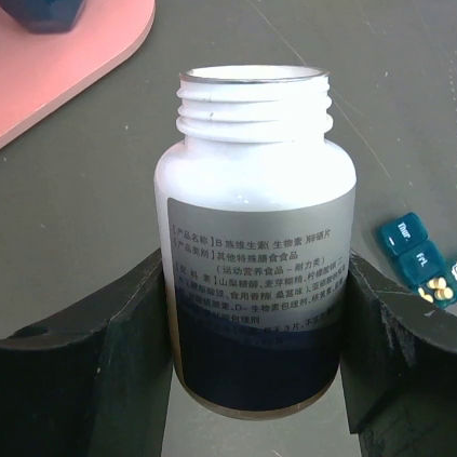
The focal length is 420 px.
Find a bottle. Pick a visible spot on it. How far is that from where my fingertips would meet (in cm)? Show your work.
Where the fingertips would meet: at (256, 252), depth ≈ 14.9 cm
Bottle: at (254, 191), depth ≈ 9.2 cm
Ahead = object depth - fingertip depth = 9.2 - 14.9 = -5.7 cm
Right of the fingertips ≈ -0.1 cm
Down from the fingertips ≈ -2.1 cm
Distance = √(ahead² + right² + down²) = √((-5.7)² + (-0.1)² + (-2.1)²) = 6.1 cm
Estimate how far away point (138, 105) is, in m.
0.395
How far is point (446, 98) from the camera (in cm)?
45.9
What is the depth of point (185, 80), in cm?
9.5
